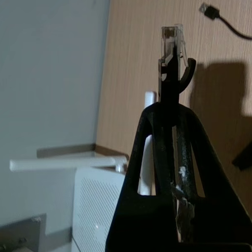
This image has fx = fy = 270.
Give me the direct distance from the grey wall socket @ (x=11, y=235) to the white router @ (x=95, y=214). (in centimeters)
I'd say 13.2 cm.
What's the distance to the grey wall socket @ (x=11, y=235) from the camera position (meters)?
Depth: 0.398 m.
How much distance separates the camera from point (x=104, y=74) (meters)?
I'd say 0.524 m.
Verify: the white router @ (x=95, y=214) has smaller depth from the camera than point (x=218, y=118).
No
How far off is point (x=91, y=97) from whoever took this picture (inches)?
Estimated at 19.9 in.
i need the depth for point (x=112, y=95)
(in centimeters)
Depth: 51.0 cm.
